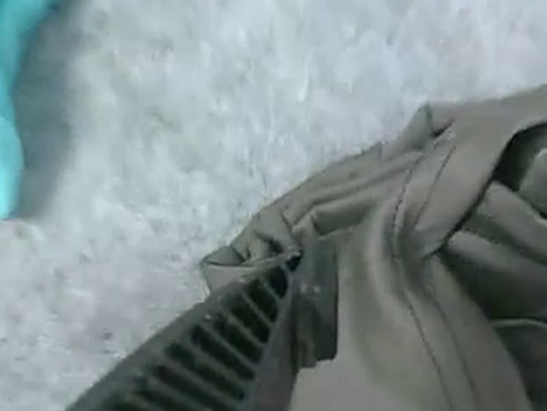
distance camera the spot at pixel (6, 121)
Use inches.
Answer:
8.7 inches.
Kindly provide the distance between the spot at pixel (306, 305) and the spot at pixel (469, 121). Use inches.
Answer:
4.4 inches.
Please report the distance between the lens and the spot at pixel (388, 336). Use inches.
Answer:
7.8 inches.
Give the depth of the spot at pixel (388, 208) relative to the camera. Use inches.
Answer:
8.1 inches.
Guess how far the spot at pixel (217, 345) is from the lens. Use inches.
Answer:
4.2 inches.
